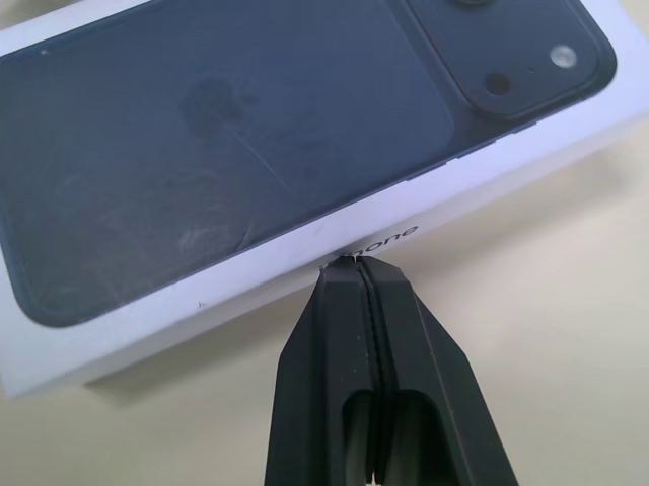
What's the depth of the point at (271, 94) in this frame? In m, please. Just the number.
Answer: 0.096
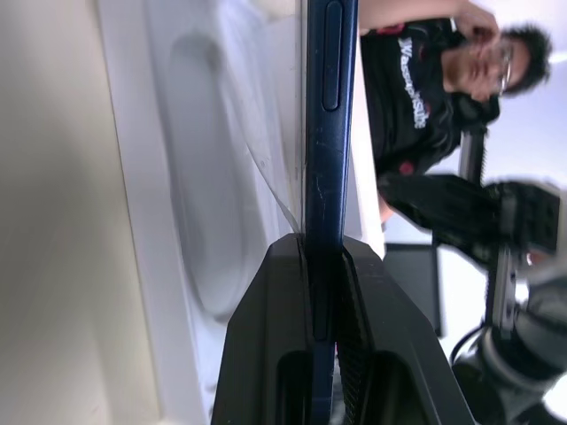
What's the depth of the point at (222, 80) in this frame? In m, please. Just the number.
Answer: 0.163
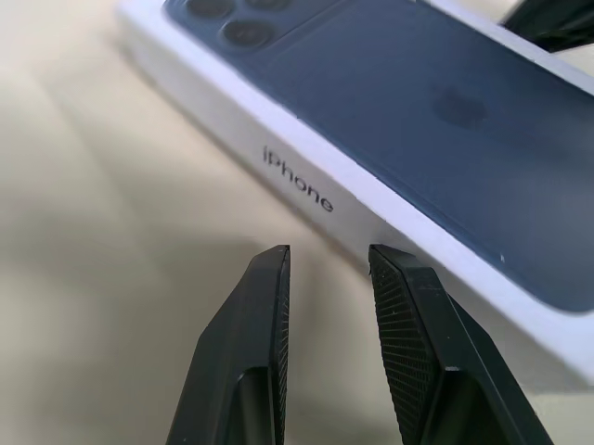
What's the depth of the point at (147, 168) in this frame? In m, please. Just the number.
Answer: 0.123
